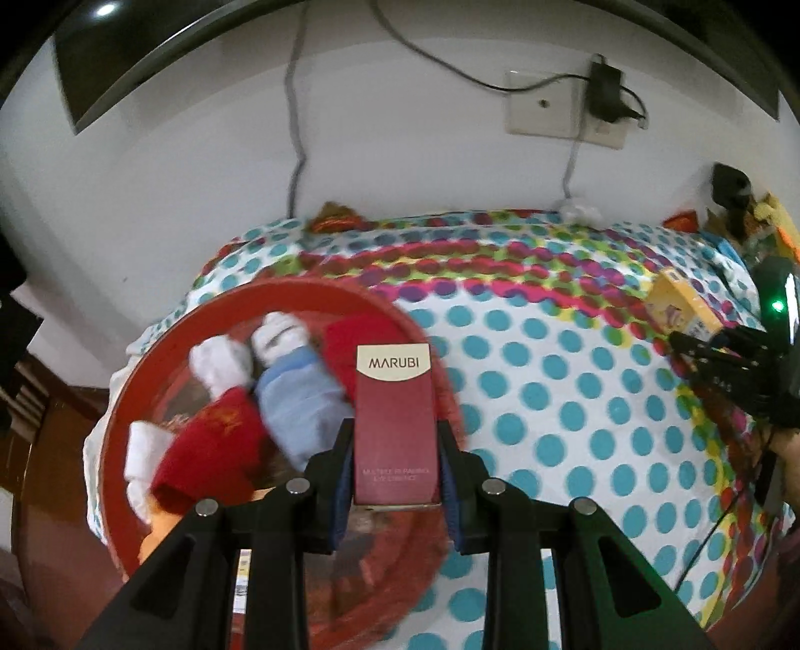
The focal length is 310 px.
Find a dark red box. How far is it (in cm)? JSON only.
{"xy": [395, 454], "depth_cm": 9.7}
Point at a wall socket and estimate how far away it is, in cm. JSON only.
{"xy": [548, 111], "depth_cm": 24.4}
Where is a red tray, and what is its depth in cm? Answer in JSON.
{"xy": [401, 556], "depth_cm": 15.7}
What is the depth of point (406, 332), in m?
0.217
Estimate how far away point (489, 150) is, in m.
0.305
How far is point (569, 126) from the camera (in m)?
0.253
